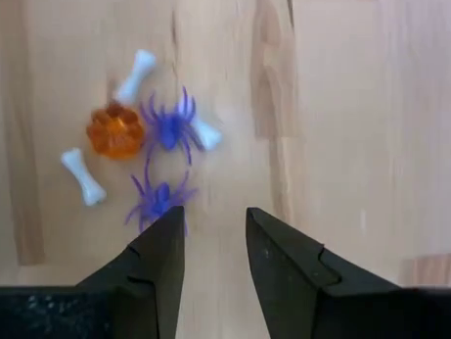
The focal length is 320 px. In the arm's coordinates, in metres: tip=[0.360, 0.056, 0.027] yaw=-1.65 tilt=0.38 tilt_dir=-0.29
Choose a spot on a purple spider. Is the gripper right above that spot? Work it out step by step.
Purple spider: at (157, 199)
Where the gripper would land: (204, 209)
Error right in the image ≈ -0.020 m
Error up in the image ≈ 0.004 m
Image right, in the arm's axes = (cos(yaw), sin(yaw)) = (cos(-1.65), sin(-1.65)) = (-0.079, -0.997)
Image up, in the arm's axes = (-sin(yaw), cos(yaw)) = (0.997, -0.079)
Move = error right · image right + error up · image up = -0.020 · (-0.079, -0.997) + 0.004 · (0.997, -0.079) = (0.006, 0.020) m
New position = tip + move = (0.360, 0.056) + (0.006, 0.020) = (0.366, 0.076) m
Length of the move = √(0.006² + 0.020²) = 0.021 m
Lined up (within 0.02 m)? 0.021 ≥ 0.02, so no
